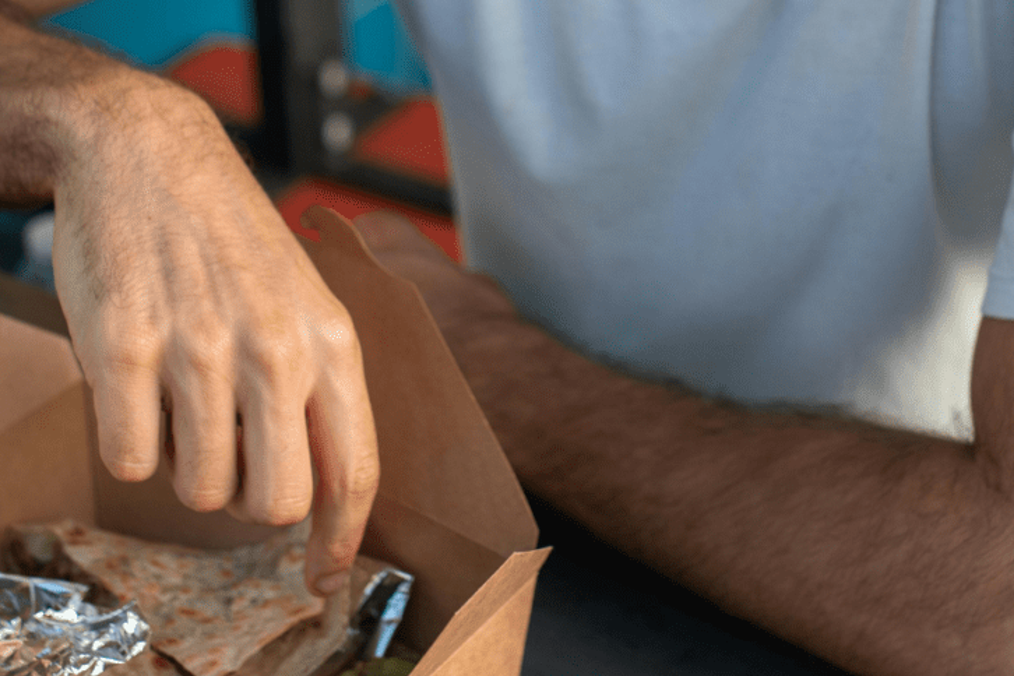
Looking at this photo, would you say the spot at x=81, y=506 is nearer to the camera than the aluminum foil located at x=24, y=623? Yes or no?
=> no
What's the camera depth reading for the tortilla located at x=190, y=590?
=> 60.2 cm
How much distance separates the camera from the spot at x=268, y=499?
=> 55.7 cm
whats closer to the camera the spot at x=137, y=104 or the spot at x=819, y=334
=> the spot at x=137, y=104
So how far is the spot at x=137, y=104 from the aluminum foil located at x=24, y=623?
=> 17.0 cm
